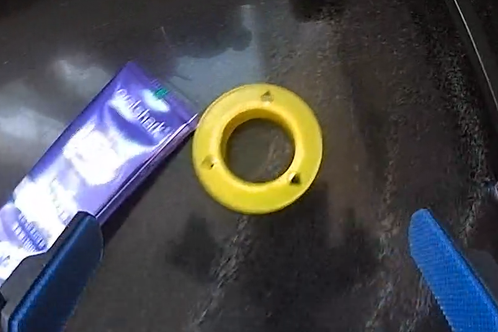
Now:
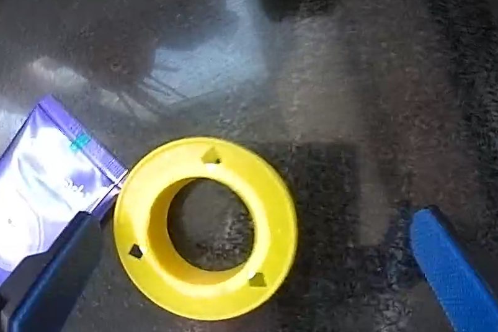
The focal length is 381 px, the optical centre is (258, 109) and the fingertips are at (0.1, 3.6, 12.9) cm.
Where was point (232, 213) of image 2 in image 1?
[274, 144]
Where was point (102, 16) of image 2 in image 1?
[175, 6]
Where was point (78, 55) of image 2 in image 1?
[152, 35]
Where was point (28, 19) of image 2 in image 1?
[108, 5]
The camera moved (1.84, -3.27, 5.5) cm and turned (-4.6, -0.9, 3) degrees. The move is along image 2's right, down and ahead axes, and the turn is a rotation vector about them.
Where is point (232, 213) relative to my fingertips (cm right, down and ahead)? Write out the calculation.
Same point in image 1: (274, 144)
Lens distortion: small
Corrected for the turn = (274, 144) rotated by (4.6, 0.9, -3) degrees = (281, 112)
Disparity in y = 112 - 213 = -101 px
Pixels from centre = 112 - 109 = 3 px
Depth = (focal length · move down - pixels from centre · move ahead) / disparity = (381 · (-3.27) - 3 · 5.5) / (-101) = (-1245.87 - 16.5) / (-101) = -1262.37 / (-101) = 12.5 cm
Right of the camera = (x - centre x) · depth / focal length = (232 - 258) · 12.5 / 381 = -0.9 cm
Down from the camera = (y - centre y) · depth / focal length = (213 - 109) · 12.5 / 381 = 3.4 cm
Offset = (right, down, depth) - fingertips = (-0.9, 3.4, 12.5) - (0.1, 3.6, 12.9) = (-1.0, -0.2, -0.4) cm
Would closing now pinch that exact spot? yes
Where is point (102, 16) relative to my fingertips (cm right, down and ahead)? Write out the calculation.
Same point in image 1: (175, 6)
Lens distortion: too large to triangulate
Depth by eye ≈ 14.0 cm
Right of the camera ≈ -6.2 cm
Down from the camera ≈ -3.7 cm
Offset = (right, down, depth) - fingertips = (-6.2, -3.7, 14.0) - (0.1, 3.6, 12.9) = (-6.3, -7.3, 1.1) cm
Would closing now pinch that exact spot? no
